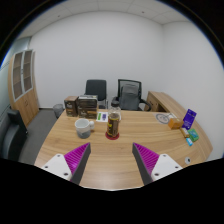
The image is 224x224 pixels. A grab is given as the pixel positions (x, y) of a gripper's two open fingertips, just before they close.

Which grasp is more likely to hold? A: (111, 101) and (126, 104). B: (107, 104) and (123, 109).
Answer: B

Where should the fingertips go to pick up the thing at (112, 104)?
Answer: [[108, 106], [121, 107]]

